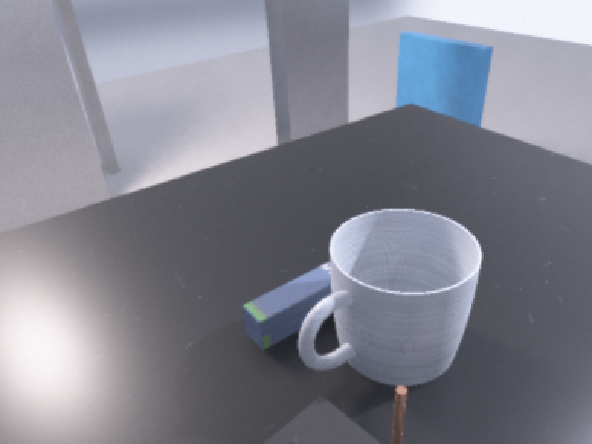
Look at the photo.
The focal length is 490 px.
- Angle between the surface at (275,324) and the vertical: 1°
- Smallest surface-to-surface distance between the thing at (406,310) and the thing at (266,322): 0.4in
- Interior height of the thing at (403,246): 3.3in
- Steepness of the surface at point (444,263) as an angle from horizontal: 88°
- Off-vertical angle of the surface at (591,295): 90°
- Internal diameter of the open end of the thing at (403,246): 3.7in
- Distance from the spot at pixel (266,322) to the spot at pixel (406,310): 4.4in
